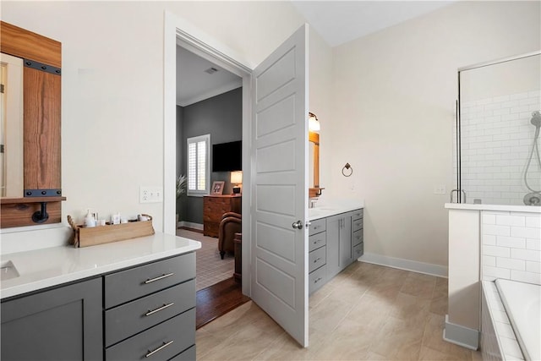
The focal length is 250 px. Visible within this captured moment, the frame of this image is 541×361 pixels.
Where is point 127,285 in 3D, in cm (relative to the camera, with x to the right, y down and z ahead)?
(-59, 43, 102)

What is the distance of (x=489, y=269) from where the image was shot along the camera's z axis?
5.67 ft

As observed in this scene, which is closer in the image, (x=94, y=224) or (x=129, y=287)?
(x=129, y=287)

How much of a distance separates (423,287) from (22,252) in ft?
11.1

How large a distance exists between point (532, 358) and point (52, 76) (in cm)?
246

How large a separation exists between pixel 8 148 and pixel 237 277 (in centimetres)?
233

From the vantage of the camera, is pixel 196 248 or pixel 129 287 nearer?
pixel 129 287

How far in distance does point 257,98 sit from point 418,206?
252cm

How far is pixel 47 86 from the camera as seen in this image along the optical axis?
48.4 inches

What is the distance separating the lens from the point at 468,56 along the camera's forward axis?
299 cm

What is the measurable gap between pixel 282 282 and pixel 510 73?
2.60 meters

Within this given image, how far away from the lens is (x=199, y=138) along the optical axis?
6160 millimetres

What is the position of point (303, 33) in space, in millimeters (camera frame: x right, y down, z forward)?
(236, -1038, 1747)

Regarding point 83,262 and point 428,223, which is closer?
point 83,262

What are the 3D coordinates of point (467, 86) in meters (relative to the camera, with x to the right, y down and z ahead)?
(1.79, -0.85, 2.25)

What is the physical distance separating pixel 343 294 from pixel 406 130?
7.52 ft

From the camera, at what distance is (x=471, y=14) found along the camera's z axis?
9.75 feet

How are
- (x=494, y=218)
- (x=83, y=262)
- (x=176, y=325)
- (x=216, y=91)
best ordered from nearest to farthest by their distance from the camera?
(x=83, y=262), (x=176, y=325), (x=494, y=218), (x=216, y=91)

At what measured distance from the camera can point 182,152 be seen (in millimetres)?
6559

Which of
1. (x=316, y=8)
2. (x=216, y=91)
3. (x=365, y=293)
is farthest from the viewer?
(x=216, y=91)

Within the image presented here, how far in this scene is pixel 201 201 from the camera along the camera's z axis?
20.1 feet

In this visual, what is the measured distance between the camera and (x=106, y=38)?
1478 mm

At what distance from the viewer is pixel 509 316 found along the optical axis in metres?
1.30
